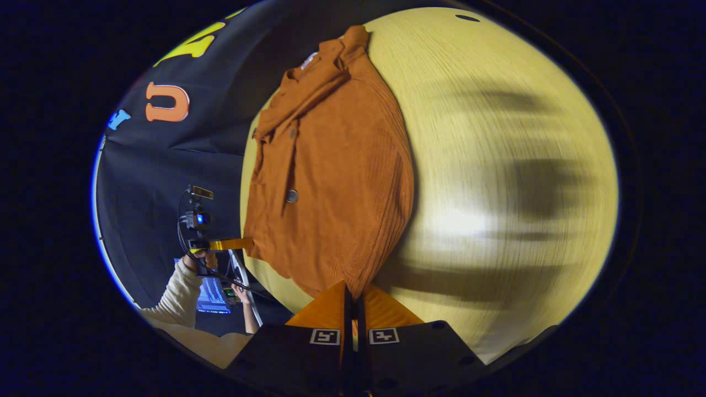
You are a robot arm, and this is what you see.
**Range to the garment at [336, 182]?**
19.8 cm.

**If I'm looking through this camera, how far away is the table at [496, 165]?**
9.3 cm.

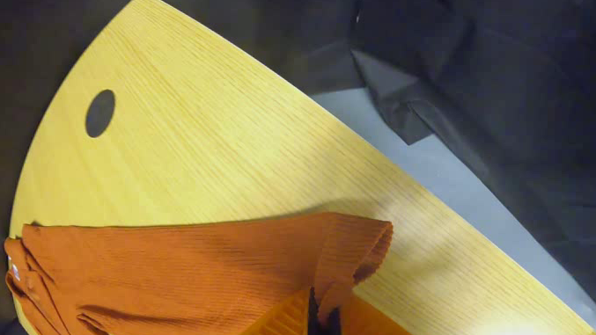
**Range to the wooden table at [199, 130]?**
20.1 cm.

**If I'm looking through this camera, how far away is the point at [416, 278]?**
14.6 cm.

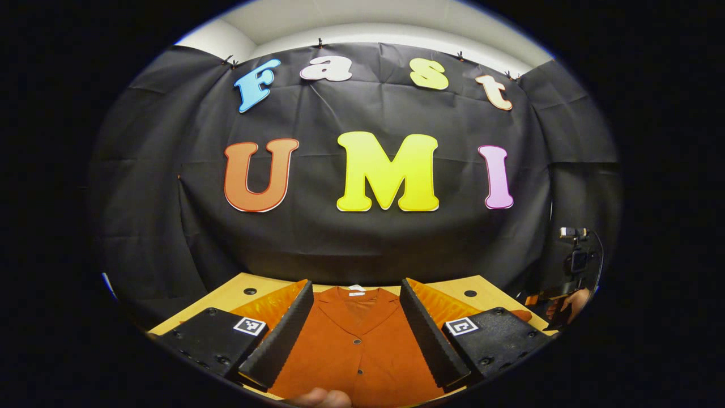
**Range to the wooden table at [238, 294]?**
47.6 cm.

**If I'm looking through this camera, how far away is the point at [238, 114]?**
52.9 cm.

